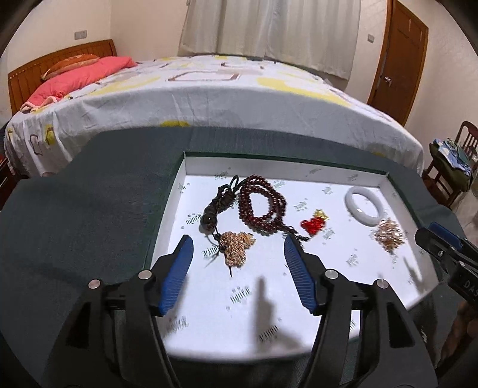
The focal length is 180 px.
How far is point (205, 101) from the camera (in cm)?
37.7
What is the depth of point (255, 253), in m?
0.166
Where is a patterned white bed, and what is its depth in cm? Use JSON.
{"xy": [224, 98], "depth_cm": 37.4}
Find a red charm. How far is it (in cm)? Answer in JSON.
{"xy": [312, 224], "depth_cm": 18.6}
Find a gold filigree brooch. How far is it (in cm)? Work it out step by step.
Pixel: (236, 245)
Edges: (235, 267), (238, 232)
Span in the image = sqrt((238 - 235)^2 + (267 - 232)^2) = 35 px
Actual span ≈ 3.3 cm
Depth = focal length * actual span / span in the image = 180 * 3.3 / 35 = 17.0 cm
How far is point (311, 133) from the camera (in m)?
0.400
